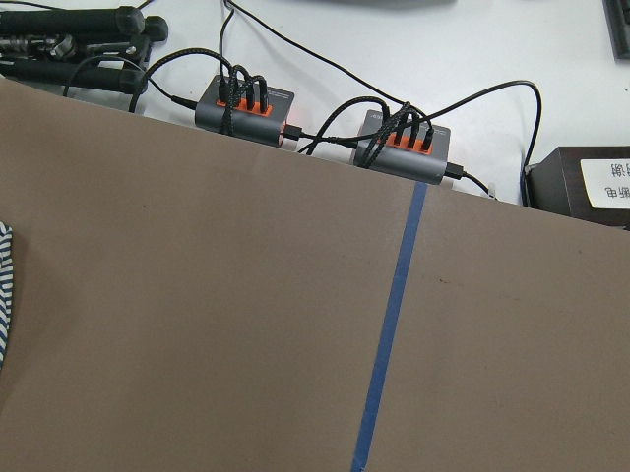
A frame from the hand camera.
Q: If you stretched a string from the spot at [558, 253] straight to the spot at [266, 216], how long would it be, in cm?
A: 23.8 centimetres.
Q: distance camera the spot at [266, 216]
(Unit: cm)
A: 37.1 centimetres.
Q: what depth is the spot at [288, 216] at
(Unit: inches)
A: 14.6 inches.
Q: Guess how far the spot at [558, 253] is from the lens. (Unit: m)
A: 0.366 metres.
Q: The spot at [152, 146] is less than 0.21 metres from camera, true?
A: No.
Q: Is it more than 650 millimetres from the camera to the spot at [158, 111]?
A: No.
